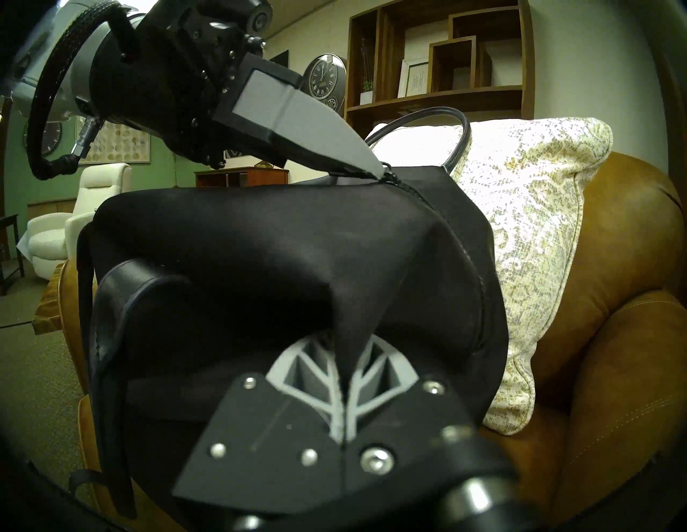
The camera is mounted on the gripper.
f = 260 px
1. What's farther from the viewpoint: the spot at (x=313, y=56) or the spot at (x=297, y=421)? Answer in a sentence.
That would be the spot at (x=313, y=56).
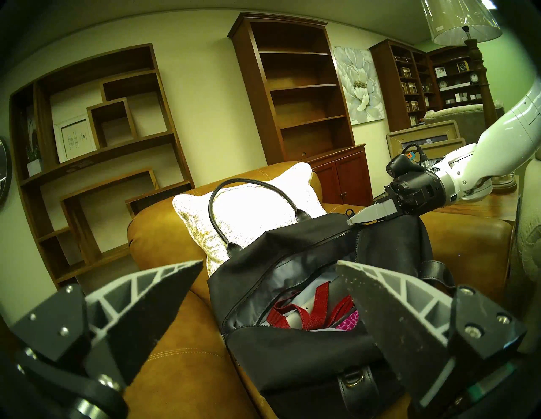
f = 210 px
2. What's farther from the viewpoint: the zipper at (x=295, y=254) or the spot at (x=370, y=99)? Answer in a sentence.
That would be the spot at (x=370, y=99).
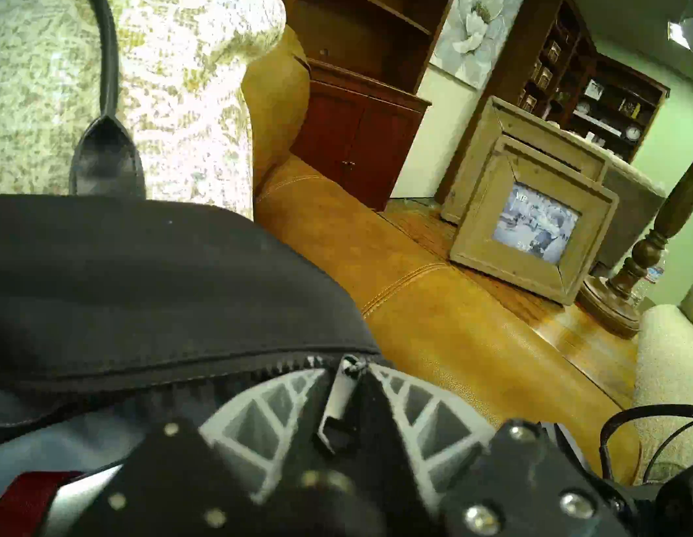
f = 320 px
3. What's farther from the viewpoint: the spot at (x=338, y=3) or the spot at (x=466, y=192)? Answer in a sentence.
That would be the spot at (x=338, y=3).
